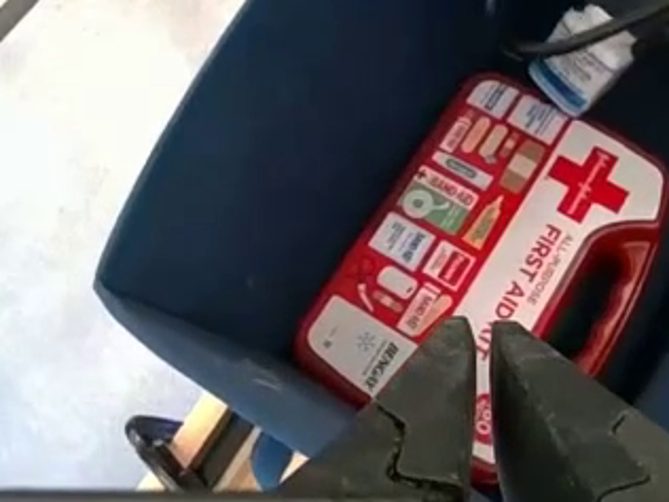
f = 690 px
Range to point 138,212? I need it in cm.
29.3 cm
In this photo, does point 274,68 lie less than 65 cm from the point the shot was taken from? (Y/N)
Y
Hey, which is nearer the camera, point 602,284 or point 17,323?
Point 602,284
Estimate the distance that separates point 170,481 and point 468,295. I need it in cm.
23.6 cm
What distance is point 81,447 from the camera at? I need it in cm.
137.9 cm
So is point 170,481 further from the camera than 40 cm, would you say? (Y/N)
Y
